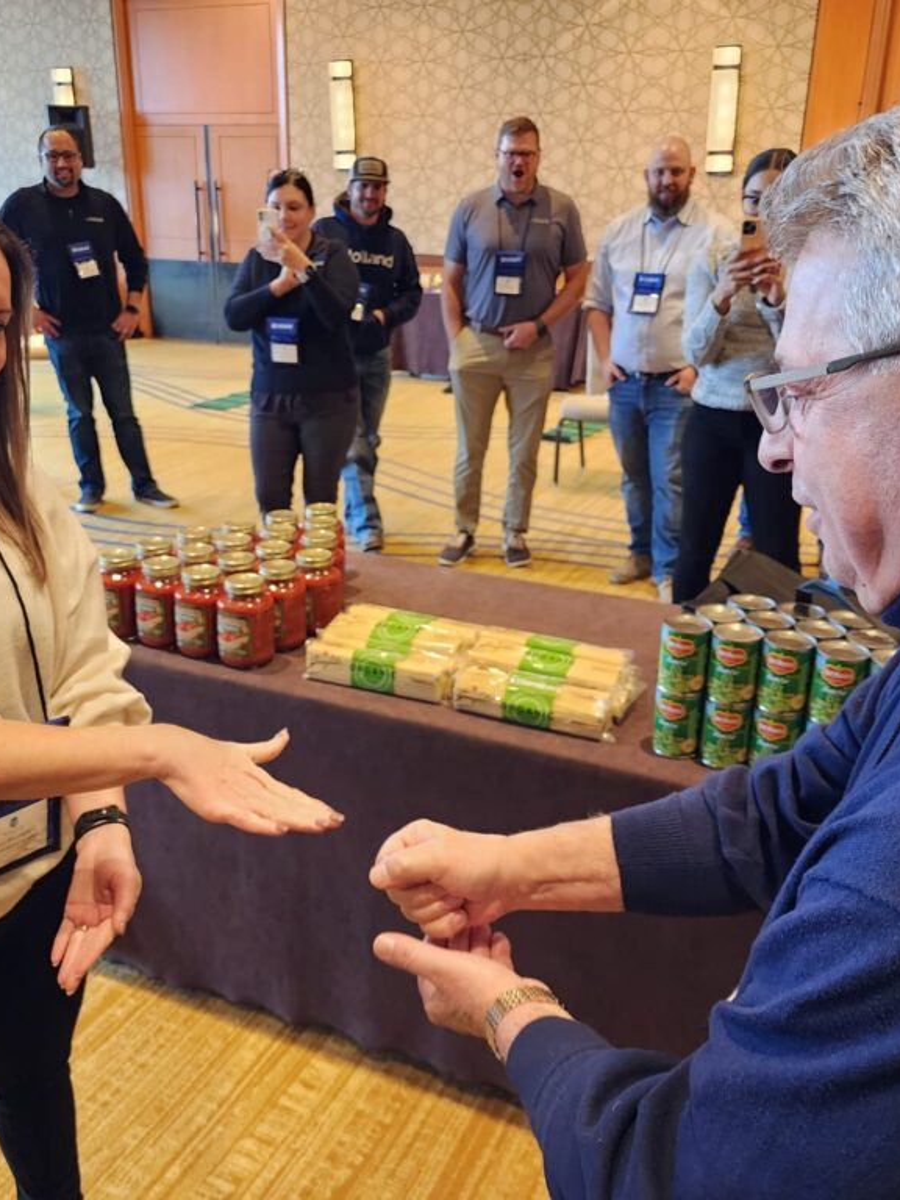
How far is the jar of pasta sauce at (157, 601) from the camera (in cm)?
214.1
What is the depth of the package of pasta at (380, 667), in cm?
194.6
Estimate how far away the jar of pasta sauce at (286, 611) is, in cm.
211.5
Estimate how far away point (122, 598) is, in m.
2.199
